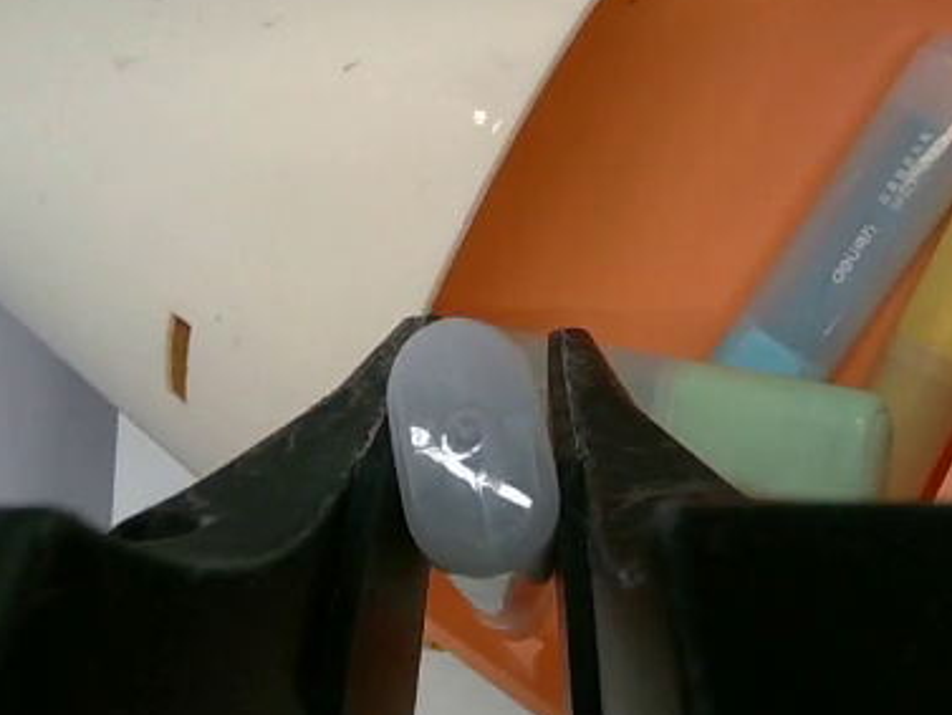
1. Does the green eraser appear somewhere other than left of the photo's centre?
yes
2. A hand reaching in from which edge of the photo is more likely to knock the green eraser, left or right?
right
